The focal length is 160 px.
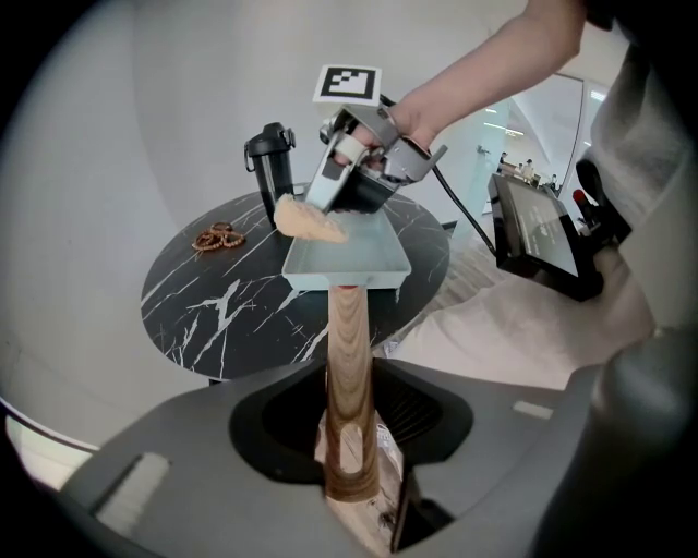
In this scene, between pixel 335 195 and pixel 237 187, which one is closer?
pixel 335 195

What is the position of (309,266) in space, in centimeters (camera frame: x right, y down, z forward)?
(-6.1, -1.7, 25.1)

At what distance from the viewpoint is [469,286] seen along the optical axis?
43.20 inches

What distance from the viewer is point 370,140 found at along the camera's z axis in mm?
132

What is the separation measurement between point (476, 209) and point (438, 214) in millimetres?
557

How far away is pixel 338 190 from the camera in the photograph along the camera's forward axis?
0.519 feet

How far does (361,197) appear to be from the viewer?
19.1 cm

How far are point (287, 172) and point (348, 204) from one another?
8.33 inches

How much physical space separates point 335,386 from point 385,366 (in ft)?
0.11

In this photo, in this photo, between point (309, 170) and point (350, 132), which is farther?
point (309, 170)

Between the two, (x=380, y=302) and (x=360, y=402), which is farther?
(x=380, y=302)

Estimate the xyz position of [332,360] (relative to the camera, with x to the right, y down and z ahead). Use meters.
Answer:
(-0.011, 0.055, 0.101)

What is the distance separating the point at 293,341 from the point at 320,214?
0.14 m

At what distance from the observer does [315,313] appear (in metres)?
0.19

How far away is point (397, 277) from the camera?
0.19 m

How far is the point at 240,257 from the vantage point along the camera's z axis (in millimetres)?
278

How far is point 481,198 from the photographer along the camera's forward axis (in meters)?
1.35

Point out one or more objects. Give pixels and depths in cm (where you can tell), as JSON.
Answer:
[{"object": "long wooden handle", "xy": [349, 371], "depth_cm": 9.6}, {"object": "pale square pan", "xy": [359, 258], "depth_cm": 26.3}, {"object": "round black marble table", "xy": [218, 316], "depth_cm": 18.6}, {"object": "tan mesh scrubber", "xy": [308, 221]}]
